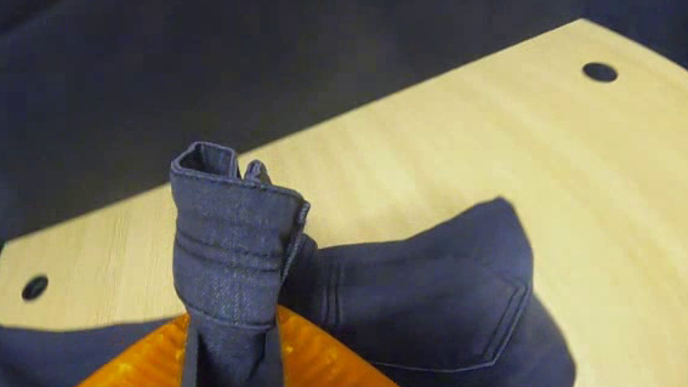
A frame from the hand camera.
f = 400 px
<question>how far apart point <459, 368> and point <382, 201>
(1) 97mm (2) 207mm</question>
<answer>2</answer>
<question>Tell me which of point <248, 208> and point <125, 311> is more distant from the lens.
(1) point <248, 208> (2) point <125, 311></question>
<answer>2</answer>
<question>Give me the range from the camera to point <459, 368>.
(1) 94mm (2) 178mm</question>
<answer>2</answer>
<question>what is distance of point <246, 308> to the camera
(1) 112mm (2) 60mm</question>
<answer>1</answer>
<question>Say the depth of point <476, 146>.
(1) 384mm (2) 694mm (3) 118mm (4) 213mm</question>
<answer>1</answer>
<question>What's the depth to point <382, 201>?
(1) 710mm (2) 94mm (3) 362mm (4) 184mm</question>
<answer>3</answer>
